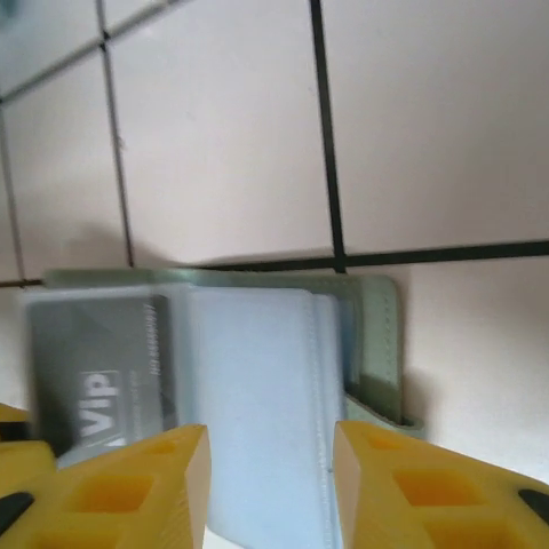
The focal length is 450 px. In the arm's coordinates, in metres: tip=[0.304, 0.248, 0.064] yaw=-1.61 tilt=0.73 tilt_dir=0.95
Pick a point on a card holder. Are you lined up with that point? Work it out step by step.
Card holder: at (383, 333)
Spot straight below the gripper: (373, 381)
Gap right in the picture ≈ 0.003 m
Gap up in the picture ≈ 0.014 m
Picture right, in the arm's axes = (cos(yaw), sin(yaw)) = (cos(-1.61), sin(-1.61)) = (-0.039, -0.999)
Picture up, in the arm's axes = (-sin(yaw), cos(yaw)) = (0.999, -0.039)
Move = gap right * picture right + gap up * picture up = 0.003 * (-0.039, -0.999) + 0.014 * (0.999, -0.039) = (0.014, -0.004) m
Goal = tip + move = (0.304, 0.248) + (0.014, -0.004) = (0.318, 0.244) m
Length of the move = sqrt(0.014^2 + (-0.004)^2) = 0.015 m
Lined up (within 0.02 m)? 0.015 < 0.02, so yes
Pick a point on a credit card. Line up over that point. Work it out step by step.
Credit card: at (102, 388)
Spot straight below the gripper: (373, 381)
Gap right in the picture ≈ -0.099 m
Gap up in the picture ≈ -0.014 m
Picture right, in the arm's axes = (cos(yaw), sin(yaw)) = (cos(-1.61), sin(-1.61)) = (-0.039, -0.999)
Picture up, in the arm's axes = (-sin(yaw), cos(yaw)) = (0.999, -0.039)
Move = gap right * picture right + gap up * picture up = -0.099 * (-0.039, -0.999) + (-0.014) * (0.999, -0.039) = (-0.010, 0.099) m
Goal = tip + move = (0.304, 0.248) + (-0.010, 0.099) = (0.294, 0.347) m
Length of the move = sqrt((-0.010)^2 + 0.099^2) = 0.100 m
Lined up to begin with (within 0.02 m)? 0.100 >= 0.02, so no
